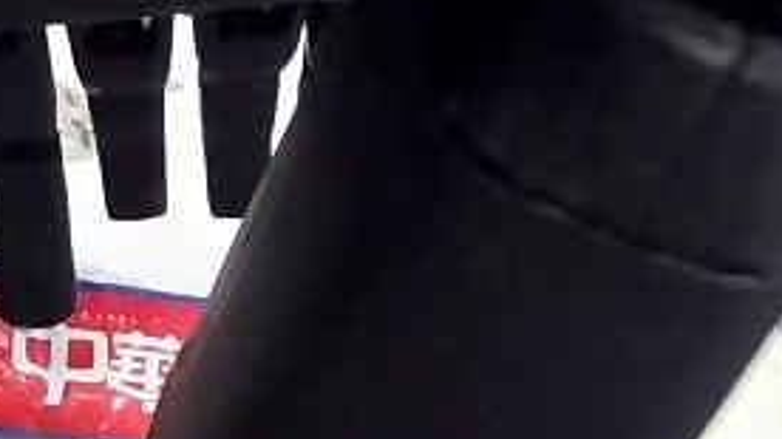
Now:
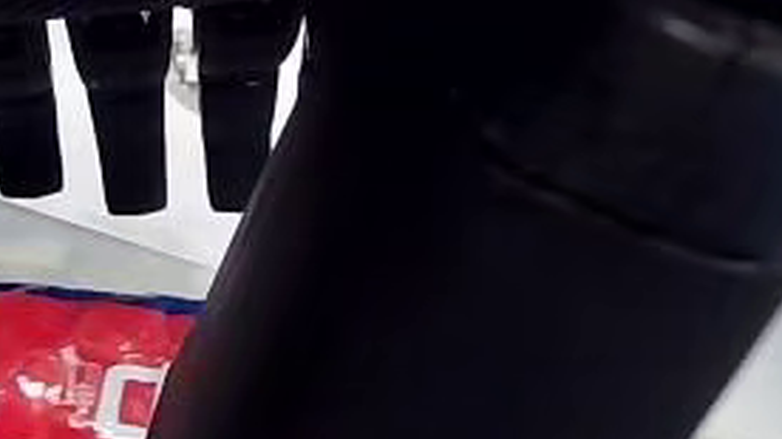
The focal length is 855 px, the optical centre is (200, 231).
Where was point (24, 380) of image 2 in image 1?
out of view
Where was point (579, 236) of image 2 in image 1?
on the gripper
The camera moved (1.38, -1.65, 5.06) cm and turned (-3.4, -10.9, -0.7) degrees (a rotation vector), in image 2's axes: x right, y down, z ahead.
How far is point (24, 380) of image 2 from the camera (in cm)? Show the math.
Same point in image 1: out of view, so can't triangulate
Depth by eye ≈ 16.9 cm
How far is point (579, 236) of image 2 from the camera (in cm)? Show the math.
Same point in image 1: it moves with the camera, so can't triangulate
Depth by eye ≈ 4.8 cm
